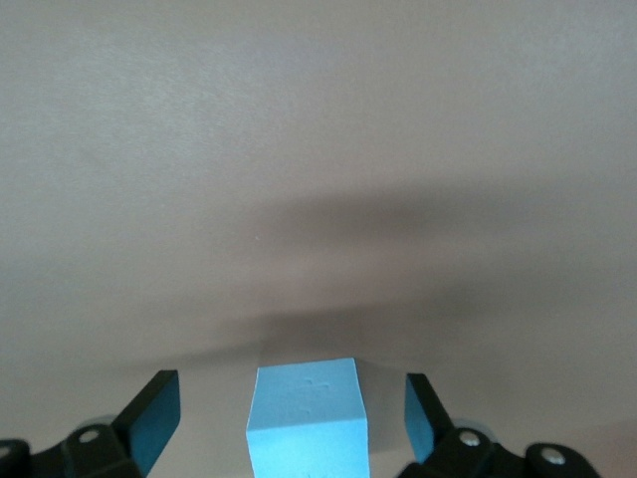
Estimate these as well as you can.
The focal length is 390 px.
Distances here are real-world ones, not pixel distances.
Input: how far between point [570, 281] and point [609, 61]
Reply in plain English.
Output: The real-world distance between point [570, 281] and point [609, 61] is approximately 130 millimeters.
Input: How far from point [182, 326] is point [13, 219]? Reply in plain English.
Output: A string stretched from point [13, 219] to point [182, 326] would measure 113 millimeters.
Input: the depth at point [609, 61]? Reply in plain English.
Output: The distance from the camera to point [609, 61] is 217 millimeters.
